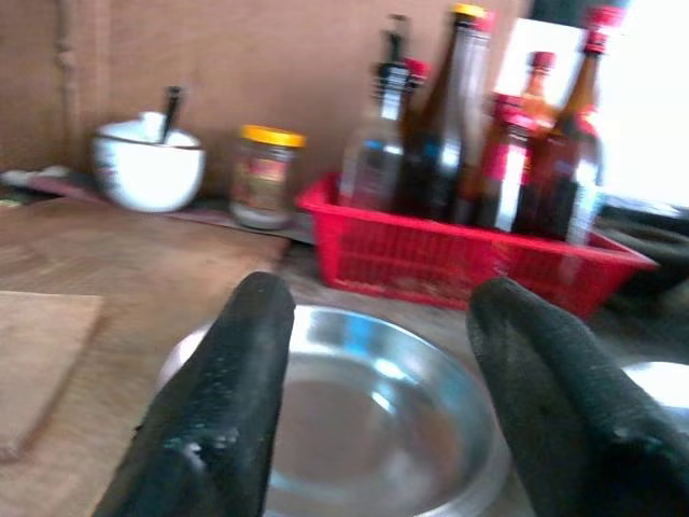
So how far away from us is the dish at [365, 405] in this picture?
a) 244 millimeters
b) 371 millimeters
a

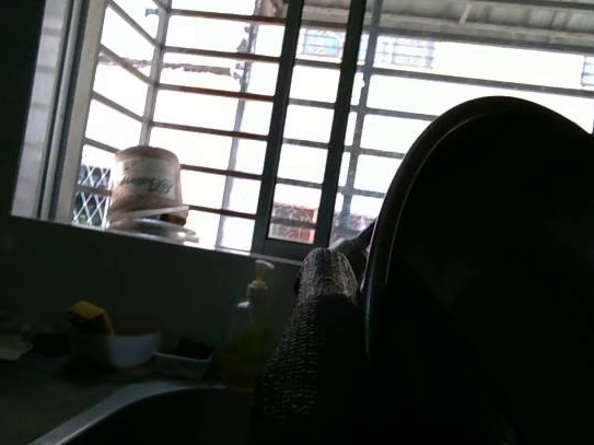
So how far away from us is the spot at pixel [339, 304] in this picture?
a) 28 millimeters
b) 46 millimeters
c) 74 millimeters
c

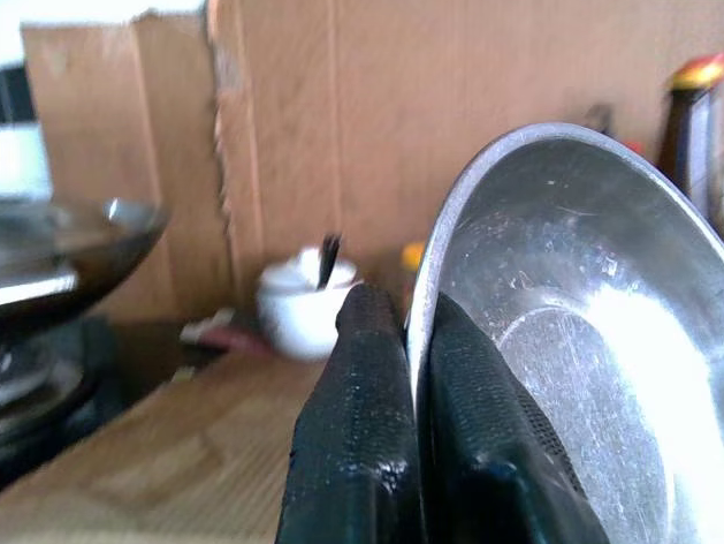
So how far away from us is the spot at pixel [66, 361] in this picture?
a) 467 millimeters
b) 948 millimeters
a

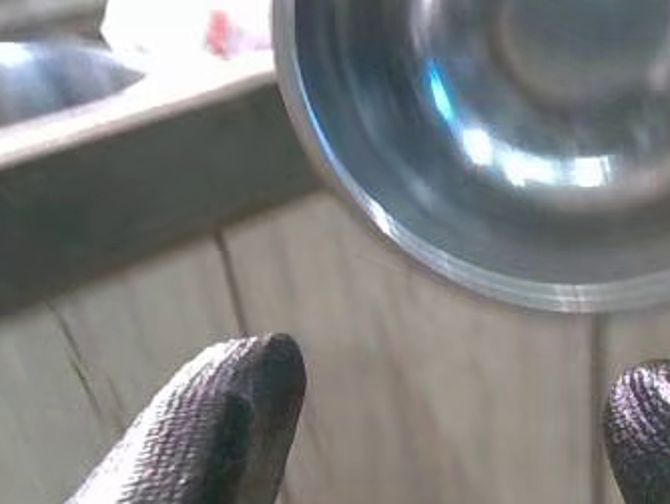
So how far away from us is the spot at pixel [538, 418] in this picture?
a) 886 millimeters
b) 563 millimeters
a

